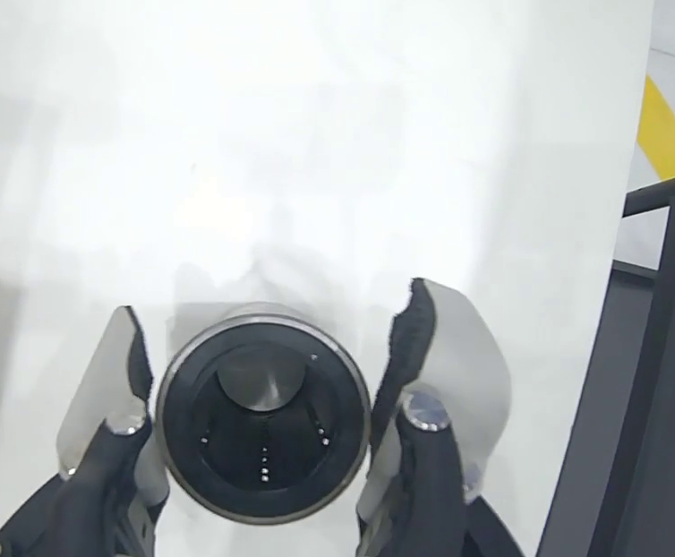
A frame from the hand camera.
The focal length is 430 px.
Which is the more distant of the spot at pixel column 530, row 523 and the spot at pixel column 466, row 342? the spot at pixel column 530, row 523
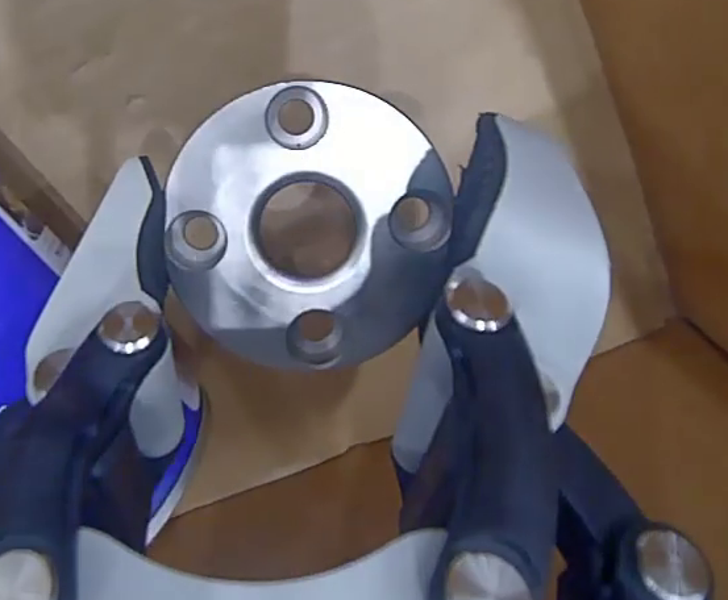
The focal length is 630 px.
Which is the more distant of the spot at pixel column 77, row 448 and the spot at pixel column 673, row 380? the spot at pixel column 673, row 380
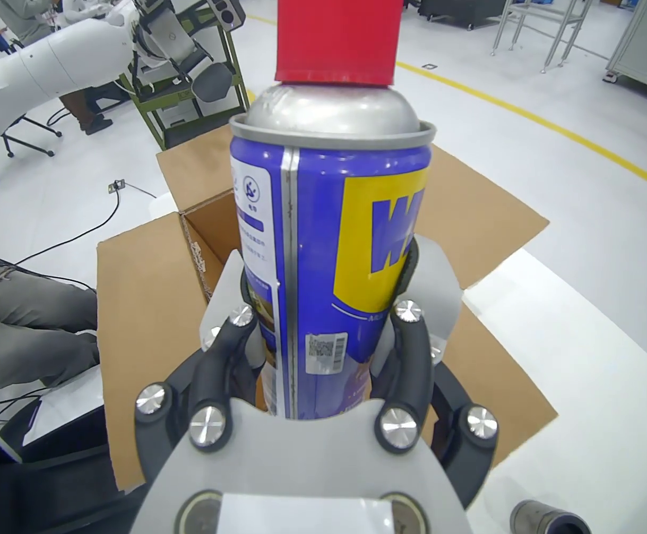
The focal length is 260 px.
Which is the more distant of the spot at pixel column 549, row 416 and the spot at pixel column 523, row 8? the spot at pixel column 523, row 8
